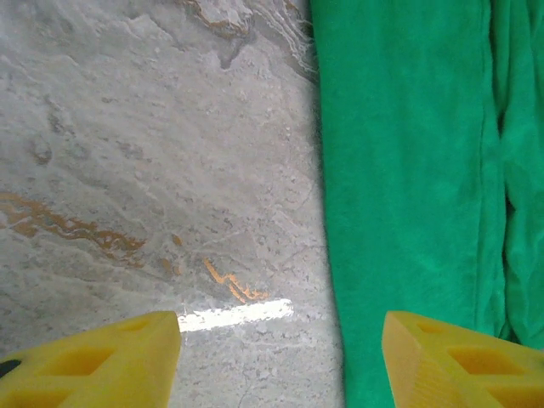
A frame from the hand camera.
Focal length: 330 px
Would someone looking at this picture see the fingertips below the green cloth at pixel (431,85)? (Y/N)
Y
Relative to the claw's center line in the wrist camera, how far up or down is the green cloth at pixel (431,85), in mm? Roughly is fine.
55 up
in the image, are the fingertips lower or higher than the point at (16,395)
higher
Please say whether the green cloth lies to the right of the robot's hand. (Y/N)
Y
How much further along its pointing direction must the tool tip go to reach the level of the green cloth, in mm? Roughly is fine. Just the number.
103
